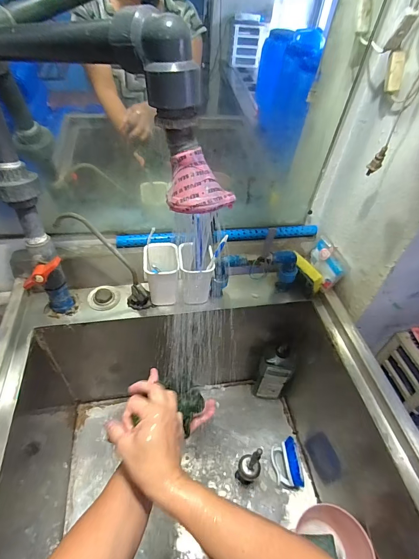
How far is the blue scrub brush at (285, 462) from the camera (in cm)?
84.5
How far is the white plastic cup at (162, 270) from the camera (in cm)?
68.8
